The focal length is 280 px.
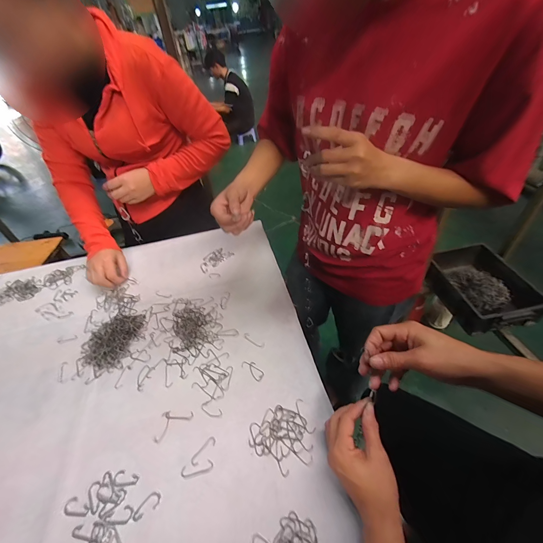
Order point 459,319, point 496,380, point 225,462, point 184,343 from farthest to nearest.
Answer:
point 459,319, point 184,343, point 225,462, point 496,380

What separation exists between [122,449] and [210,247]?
0.473 metres

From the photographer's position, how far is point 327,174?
384 mm

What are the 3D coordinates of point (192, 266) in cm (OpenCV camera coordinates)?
(-20.0, -1.3, 69.6)

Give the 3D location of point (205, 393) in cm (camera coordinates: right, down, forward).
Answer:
(-10.9, 20.1, 45.7)

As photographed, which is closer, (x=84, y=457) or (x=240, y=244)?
(x=84, y=457)

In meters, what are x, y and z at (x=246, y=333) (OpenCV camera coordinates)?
(-0.048, 0.119, 0.535)

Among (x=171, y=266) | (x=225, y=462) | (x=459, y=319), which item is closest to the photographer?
(x=225, y=462)

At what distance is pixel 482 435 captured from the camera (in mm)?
473

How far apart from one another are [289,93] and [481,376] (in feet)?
1.750

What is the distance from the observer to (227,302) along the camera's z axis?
0.597 meters

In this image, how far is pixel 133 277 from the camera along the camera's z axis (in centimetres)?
67.9

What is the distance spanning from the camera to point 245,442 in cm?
39.8

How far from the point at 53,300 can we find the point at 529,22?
0.937 m

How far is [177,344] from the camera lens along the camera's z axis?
52.4cm

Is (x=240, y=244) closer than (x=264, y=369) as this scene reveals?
No

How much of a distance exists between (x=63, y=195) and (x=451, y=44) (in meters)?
0.836

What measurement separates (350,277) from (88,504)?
22.58 inches

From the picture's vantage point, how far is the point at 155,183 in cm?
67.7

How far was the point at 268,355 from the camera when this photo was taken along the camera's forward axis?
492mm

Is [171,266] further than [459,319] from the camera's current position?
No

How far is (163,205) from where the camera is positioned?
778 mm

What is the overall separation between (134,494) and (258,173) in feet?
1.817
